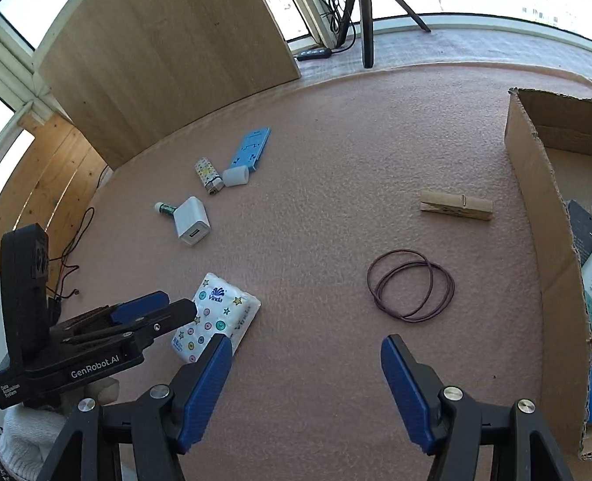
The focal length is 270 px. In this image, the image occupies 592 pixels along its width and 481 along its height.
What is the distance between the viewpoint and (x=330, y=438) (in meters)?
0.145

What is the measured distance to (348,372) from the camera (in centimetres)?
16.4

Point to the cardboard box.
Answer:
(541, 209)

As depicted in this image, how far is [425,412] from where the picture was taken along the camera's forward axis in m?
0.059

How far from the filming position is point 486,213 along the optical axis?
0.541ft

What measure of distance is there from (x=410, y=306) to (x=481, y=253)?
6.8 cm

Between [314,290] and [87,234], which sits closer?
[314,290]

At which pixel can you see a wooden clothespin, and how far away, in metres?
(455, 206), 0.176 metres

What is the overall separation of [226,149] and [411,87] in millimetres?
260

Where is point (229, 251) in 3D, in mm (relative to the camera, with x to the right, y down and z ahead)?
(-66, 10, 262)

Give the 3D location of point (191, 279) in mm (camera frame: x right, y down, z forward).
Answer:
(-109, 39, 267)

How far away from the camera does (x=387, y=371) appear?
95mm

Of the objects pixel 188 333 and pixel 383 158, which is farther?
pixel 383 158

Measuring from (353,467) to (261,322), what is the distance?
13.3 cm

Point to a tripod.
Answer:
(365, 6)

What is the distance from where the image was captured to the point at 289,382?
6.97 inches

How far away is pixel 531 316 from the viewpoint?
12.6 cm

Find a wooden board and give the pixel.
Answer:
[164, 56]

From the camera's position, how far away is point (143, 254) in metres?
0.333

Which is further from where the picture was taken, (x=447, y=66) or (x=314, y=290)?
(x=447, y=66)

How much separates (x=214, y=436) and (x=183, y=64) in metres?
0.539
